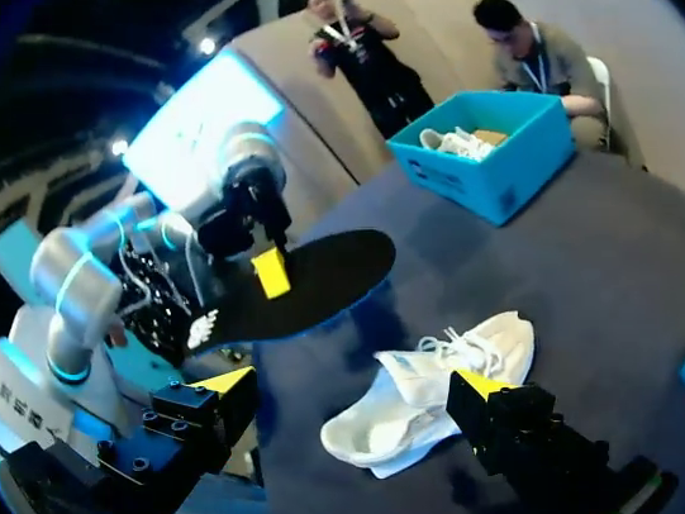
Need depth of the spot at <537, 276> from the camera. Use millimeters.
Close to 325 millimeters.
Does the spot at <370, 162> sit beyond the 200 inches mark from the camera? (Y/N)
N
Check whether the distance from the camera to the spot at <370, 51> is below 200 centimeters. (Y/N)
Y
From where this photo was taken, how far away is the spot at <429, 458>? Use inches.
Estimated at 10 inches.
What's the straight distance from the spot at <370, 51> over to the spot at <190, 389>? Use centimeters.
Close to 189 centimeters.
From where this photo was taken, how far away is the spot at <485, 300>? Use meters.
Close to 0.36 meters.
